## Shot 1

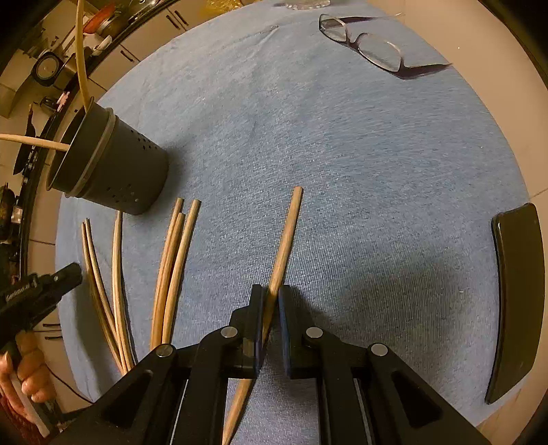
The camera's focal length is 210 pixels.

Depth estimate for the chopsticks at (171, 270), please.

0.154 metres.

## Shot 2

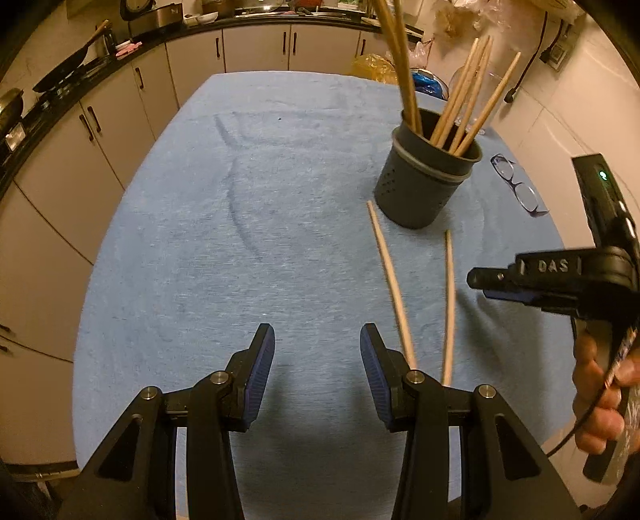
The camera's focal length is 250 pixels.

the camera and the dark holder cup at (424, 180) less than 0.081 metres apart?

No.

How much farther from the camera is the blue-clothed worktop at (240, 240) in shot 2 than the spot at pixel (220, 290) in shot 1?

0.071 metres.

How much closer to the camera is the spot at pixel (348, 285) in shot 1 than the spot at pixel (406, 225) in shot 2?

0.122 metres.

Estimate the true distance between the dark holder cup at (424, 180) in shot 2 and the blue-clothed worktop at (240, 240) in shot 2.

0.168 metres.

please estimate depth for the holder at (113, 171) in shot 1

0.120 metres.

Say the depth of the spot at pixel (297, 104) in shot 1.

0.146 metres.

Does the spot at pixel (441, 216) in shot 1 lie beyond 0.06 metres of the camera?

Yes.

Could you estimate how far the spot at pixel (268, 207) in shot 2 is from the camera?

0.231 metres.

